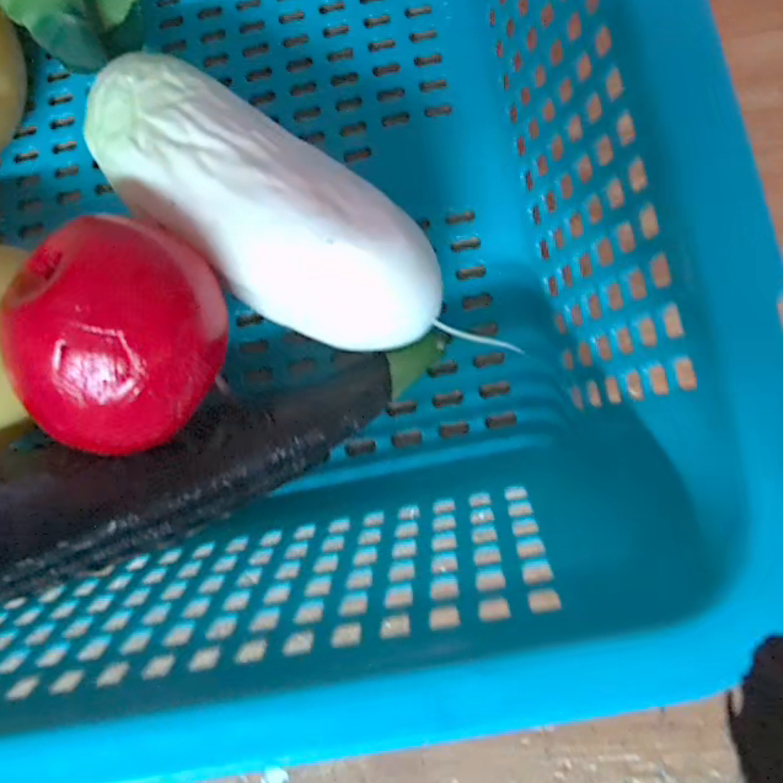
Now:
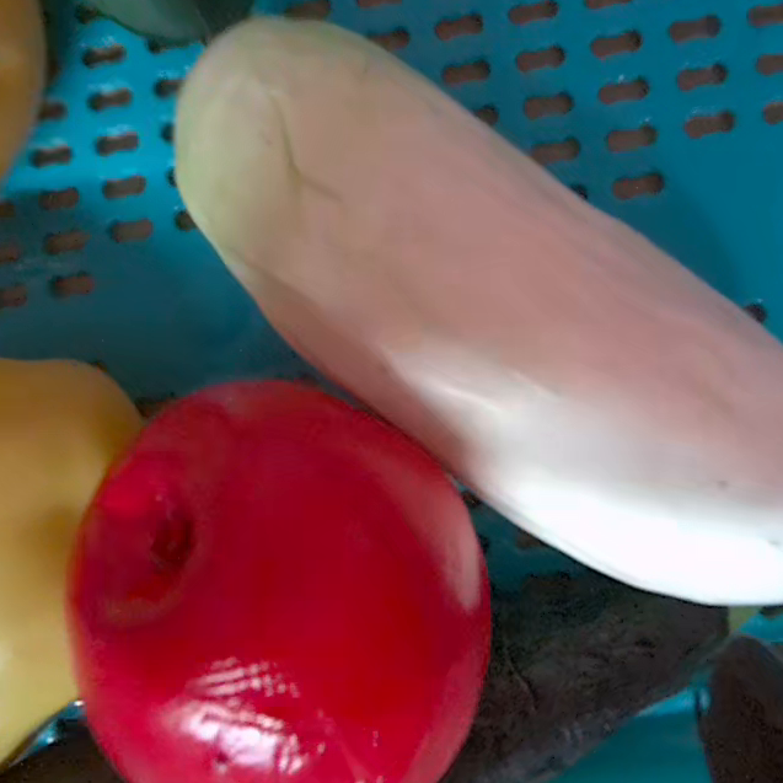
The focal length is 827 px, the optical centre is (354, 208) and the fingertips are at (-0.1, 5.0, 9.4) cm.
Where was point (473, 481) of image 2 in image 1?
[226, 272]
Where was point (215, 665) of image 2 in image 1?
[65, 320]
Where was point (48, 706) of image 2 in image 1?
out of view
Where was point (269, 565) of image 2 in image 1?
[97, 272]
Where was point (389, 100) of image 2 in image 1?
[188, 82]
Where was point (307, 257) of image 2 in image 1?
[143, 161]
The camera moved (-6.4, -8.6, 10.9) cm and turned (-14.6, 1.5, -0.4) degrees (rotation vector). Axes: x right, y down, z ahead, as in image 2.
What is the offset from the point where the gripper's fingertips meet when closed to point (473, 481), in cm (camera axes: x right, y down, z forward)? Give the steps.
Same point in image 1: (226, 272)
Lens distortion: small
With the camera's turn undone = (226, 272) rotated by (14.6, -1.5, 0.4) degrees = (202, 58)
Shift in y = 58 − 481 = -423 px
Pixels from centre = 58 − 208 = -150 px
Depth = (focal length × move down − pixels from centre × move ahead) ÷ shift = (827 × (-8.6) − (-150) × 10.9) ÷ (-423) = (-7112.2 − (-1635)) ÷ (-423) = -5477.2 ÷ (-423) = 12.9 cm
Right of the camera ≈ 1.9 cm
Down from the camera ≈ 4.0 cm
From the fingertips = (right, down, depth) − fingertips = (1.9, 4.0, 12.9) − (-0.1, 5.0, 9.4) = (2.0, -1.0, 3.5) cm
Between the fingers? no
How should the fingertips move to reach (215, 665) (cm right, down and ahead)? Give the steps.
Same point in image 1: (65, 320)
Lens distortion: small
With the camera's turn undone = (65, 320) rotated by (14.6, -1.5, 0.4) degrees = (41, 106)
Shift in y = 106 − 665 = -559 px
Pixels from centre = 106 − 208 = -102 px
Depth = (focal length × move down − pixels from centre × move ahead) ÷ shift = (827 × (-8.6) − (-102) × 10.9) ÷ (-559) = (-7112.2 − (-1111.8)) ÷ (-559) = -6000.4 ÷ (-559) = 10.7 cm
Right of the camera ≈ -1.8 cm
Down from the camera ≈ 5.5 cm
From the fingertips = (right, down, depth) − fingertips = (-1.8, 5.5, 10.7) − (-0.1, 5.0, 9.4) = (-1.7, 0.5, 1.3) cm
Between the fingers? maybe
